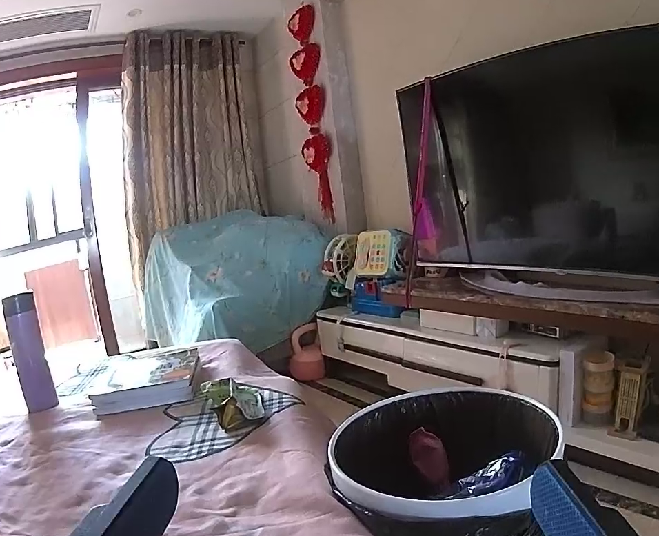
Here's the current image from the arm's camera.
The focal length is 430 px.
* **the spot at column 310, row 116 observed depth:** 213 cm.
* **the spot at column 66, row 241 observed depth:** 331 cm.
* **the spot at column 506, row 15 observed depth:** 129 cm.
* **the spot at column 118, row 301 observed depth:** 254 cm.
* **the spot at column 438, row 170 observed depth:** 150 cm.
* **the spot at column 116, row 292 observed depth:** 254 cm.
